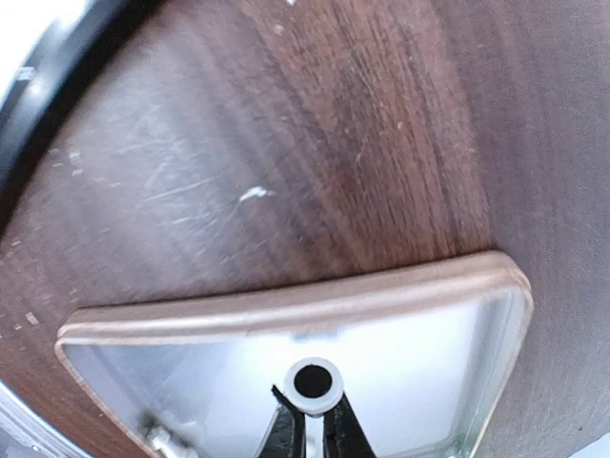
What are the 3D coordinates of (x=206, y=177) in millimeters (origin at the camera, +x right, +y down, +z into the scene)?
(-27, -12, 80)

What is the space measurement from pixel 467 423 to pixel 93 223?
0.190 metres

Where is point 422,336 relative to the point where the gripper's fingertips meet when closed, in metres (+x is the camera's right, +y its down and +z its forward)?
(0.037, -0.017, 0.011)

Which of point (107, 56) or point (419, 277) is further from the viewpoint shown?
point (419, 277)

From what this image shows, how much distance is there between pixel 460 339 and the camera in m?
0.105

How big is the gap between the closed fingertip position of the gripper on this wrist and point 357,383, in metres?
0.028

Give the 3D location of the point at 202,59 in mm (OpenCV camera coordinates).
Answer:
(-25, -39, 67)

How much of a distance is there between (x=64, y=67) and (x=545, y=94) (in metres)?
0.130

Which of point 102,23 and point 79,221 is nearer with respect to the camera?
point 102,23

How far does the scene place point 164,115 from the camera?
72 millimetres

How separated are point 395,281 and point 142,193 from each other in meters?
0.074

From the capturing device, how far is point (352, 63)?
0.222 ft

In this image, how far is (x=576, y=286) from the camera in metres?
0.098

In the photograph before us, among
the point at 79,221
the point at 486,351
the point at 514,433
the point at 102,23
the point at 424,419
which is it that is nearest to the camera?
the point at 102,23

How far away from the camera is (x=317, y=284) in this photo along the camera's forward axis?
0.303 ft

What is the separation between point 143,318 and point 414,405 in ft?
0.382

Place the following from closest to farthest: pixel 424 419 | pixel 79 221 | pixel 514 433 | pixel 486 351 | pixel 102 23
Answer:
pixel 102 23, pixel 79 221, pixel 486 351, pixel 424 419, pixel 514 433

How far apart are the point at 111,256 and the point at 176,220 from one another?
0.030 m

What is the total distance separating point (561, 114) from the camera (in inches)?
2.76

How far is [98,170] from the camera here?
0.256 ft

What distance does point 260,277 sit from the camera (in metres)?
0.093

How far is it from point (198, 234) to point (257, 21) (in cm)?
5.8

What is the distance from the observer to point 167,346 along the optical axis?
0.108 meters

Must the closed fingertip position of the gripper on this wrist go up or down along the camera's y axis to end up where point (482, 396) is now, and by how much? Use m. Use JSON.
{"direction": "down", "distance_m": 0.025}

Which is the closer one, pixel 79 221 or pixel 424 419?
pixel 79 221

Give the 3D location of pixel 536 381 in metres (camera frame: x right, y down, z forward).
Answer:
(0.117, 0.080, 0.125)

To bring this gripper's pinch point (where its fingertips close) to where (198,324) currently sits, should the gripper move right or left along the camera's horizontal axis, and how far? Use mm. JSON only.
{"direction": "left", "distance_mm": 34}
